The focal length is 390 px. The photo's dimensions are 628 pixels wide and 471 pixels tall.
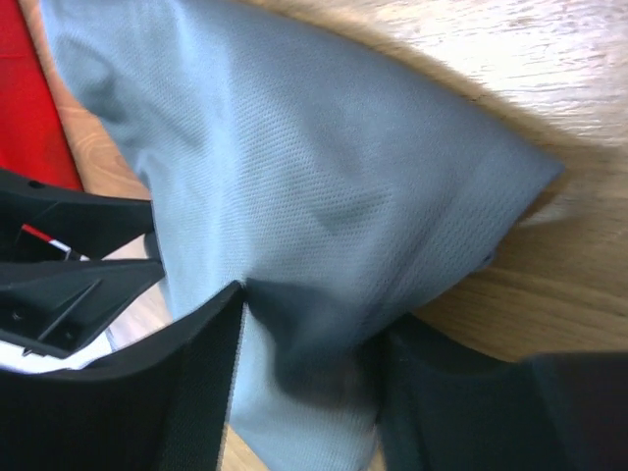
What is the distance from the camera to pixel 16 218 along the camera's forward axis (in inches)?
9.25

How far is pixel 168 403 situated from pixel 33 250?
239 millimetres

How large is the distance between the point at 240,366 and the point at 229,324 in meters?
0.057

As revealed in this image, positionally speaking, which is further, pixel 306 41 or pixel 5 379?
pixel 306 41

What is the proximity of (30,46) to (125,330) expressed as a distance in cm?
39.8

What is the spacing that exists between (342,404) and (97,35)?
17.3 centimetres

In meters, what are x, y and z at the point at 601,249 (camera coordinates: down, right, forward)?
(0.003, 0.065, 0.086)

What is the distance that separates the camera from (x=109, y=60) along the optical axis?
160mm

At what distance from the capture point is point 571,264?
9.2cm

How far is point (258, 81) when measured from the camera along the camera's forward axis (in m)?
0.115

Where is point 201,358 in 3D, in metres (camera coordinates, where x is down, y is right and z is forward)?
(0.028, -0.027, 0.090)

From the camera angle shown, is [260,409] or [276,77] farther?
[260,409]

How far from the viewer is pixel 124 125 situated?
0.195 meters

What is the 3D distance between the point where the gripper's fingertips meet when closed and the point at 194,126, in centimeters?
7.7

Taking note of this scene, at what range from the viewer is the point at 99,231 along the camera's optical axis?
255mm

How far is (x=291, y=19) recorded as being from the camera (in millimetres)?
130

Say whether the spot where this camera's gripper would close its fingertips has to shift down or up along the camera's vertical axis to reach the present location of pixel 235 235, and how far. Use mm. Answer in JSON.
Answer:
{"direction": "up", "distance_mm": 21}

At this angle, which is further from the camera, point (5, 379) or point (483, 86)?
point (483, 86)

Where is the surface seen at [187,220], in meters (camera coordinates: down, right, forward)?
(-0.008, -0.061, 0.184)

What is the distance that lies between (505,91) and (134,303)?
0.487 meters

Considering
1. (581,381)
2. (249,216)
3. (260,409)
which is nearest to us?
(581,381)

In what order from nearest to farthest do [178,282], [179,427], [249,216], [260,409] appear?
[179,427] → [249,216] → [260,409] → [178,282]

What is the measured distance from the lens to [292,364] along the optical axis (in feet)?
0.446

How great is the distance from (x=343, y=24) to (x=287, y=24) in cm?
1.7

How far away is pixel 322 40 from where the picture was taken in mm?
110

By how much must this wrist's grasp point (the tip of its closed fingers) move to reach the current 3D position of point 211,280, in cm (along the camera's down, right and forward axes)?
(-0.1, -4.1, 2.3)

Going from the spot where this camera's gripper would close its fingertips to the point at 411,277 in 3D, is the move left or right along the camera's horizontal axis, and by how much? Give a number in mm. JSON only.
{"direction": "right", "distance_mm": 30}
